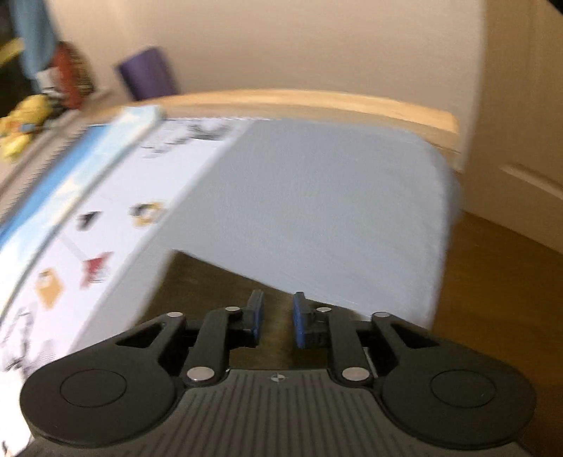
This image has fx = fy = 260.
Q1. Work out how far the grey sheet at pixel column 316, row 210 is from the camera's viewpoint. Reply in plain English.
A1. 315 mm from the camera.

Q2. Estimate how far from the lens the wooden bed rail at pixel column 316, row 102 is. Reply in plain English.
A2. That's 432 mm.

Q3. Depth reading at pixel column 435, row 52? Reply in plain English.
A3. Roughly 492 mm.

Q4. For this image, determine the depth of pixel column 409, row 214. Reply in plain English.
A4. About 279 mm.

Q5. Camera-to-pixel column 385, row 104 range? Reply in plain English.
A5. It's roughly 394 mm from the lens.

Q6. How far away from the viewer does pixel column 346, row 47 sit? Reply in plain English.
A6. Looks like 620 mm.

